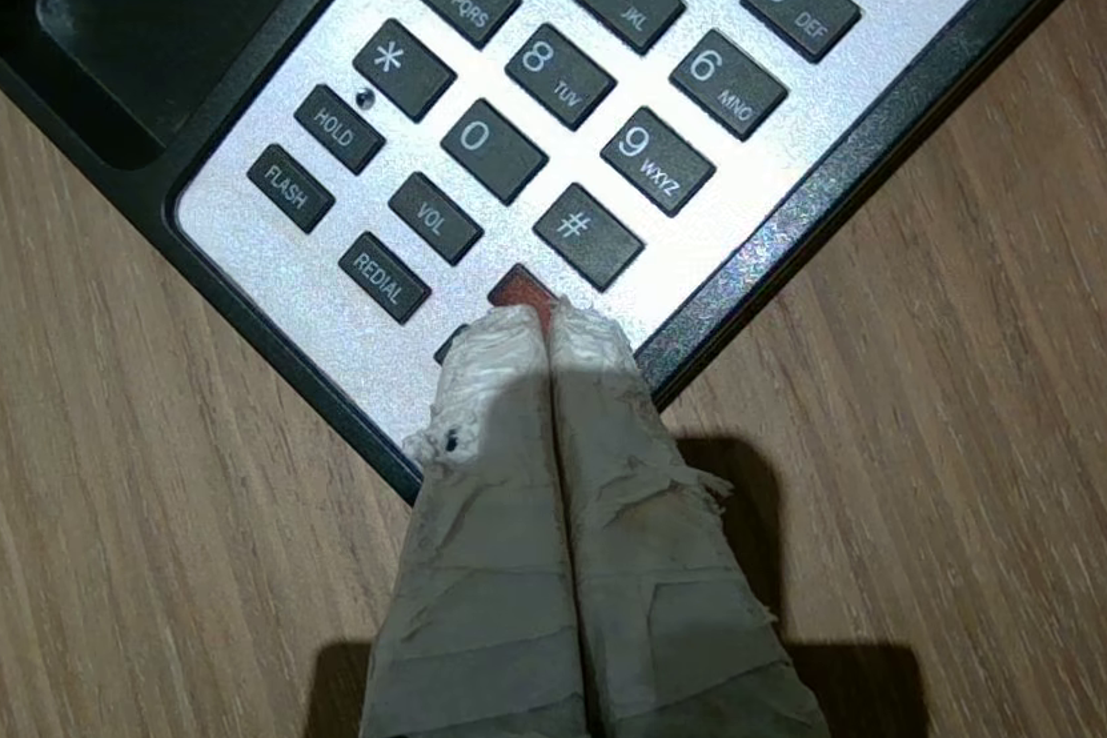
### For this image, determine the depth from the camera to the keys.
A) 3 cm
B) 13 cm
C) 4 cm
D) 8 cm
B) 13 cm

